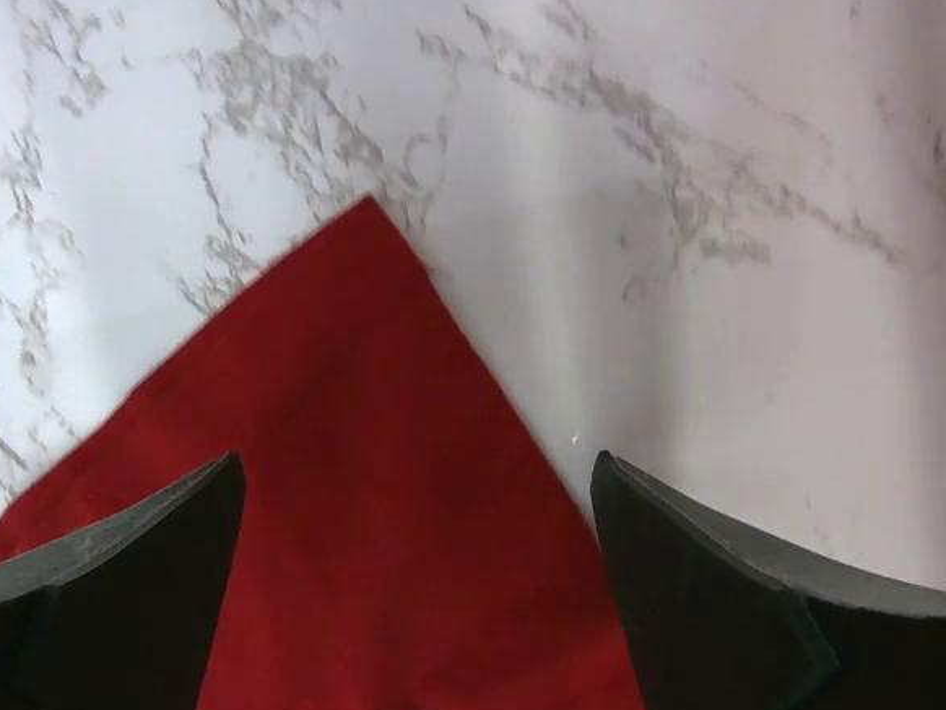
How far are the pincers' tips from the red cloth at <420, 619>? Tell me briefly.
roughly 42 millimetres
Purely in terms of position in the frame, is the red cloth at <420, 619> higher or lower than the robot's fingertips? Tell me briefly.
In the frame, the red cloth at <420, 619> appears lower than the robot's fingertips.
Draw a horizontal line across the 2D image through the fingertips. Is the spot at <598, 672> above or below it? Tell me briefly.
The spot at <598, 672> appears below the fingertips in the 2D image.
